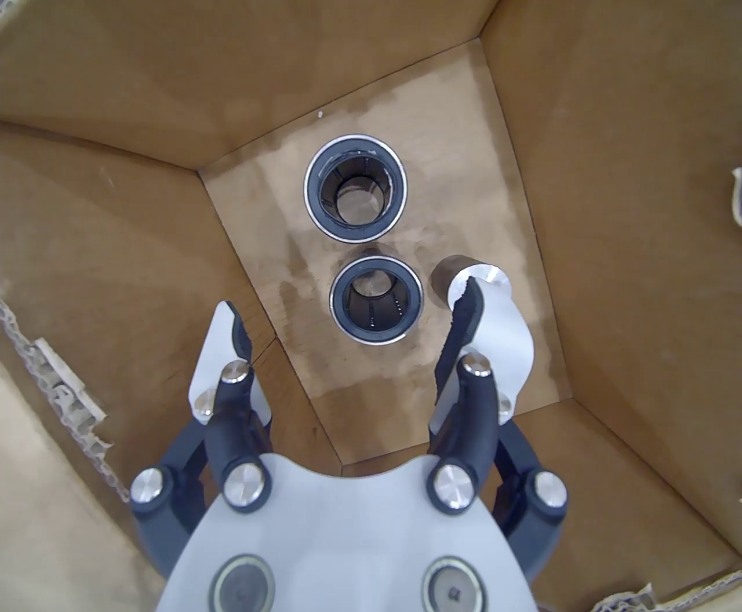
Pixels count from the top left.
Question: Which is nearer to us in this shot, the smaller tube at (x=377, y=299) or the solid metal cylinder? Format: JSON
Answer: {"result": "solid metal cylinder"}

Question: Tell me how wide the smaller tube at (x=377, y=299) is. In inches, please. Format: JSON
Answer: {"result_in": 2.0}

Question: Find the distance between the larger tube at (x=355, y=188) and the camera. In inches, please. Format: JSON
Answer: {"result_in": 7.7}

